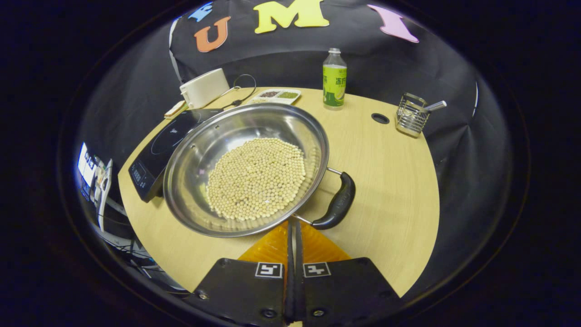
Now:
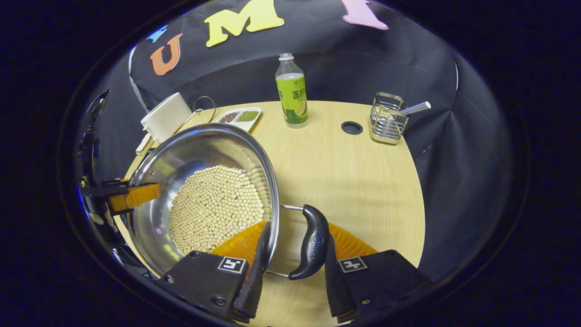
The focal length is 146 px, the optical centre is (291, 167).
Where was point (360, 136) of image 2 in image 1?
[387, 126]
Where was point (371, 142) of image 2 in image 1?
[396, 132]
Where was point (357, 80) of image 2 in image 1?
[389, 83]
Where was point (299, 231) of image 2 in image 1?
[328, 191]
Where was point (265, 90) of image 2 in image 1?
[305, 78]
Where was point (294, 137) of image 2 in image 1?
[330, 117]
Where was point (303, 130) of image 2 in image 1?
[339, 112]
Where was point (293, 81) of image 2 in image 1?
[338, 70]
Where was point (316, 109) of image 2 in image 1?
[350, 99]
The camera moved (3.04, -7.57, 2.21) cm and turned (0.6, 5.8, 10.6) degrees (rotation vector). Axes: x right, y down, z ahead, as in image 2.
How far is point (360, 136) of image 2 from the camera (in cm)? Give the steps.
Same point in image 1: (387, 126)
Lens distortion: too large to triangulate
Depth: about 31.7 cm
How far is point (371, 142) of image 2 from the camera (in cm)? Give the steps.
Same point in image 1: (396, 132)
Lens distortion: too large to triangulate
Depth: about 29.9 cm
